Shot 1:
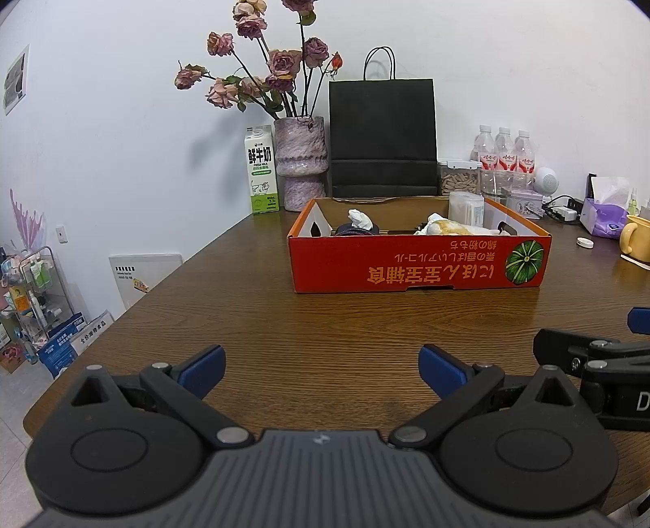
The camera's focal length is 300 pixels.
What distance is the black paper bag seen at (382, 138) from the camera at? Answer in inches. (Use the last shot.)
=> 26.3in
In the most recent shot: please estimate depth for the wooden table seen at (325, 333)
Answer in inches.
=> 11.7in
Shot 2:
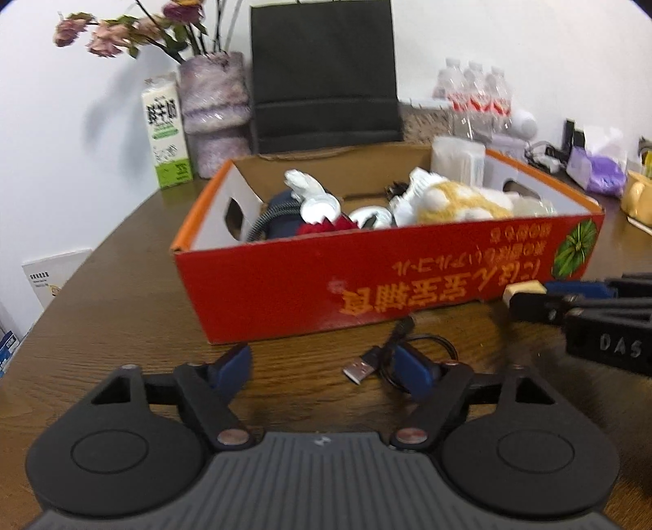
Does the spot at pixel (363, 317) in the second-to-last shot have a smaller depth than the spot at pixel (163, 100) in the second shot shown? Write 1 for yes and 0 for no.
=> 1
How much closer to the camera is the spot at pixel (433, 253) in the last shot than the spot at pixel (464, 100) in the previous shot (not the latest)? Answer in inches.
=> 20.0in
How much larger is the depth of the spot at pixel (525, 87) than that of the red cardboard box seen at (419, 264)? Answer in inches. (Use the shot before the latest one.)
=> 10.8in
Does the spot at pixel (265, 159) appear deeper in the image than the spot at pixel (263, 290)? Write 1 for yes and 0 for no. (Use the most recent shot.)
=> 1
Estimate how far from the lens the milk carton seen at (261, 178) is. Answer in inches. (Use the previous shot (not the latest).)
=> 30.3in
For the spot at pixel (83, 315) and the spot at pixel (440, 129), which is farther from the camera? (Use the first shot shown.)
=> The spot at pixel (83, 315)
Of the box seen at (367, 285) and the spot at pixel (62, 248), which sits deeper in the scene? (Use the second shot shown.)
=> The spot at pixel (62, 248)
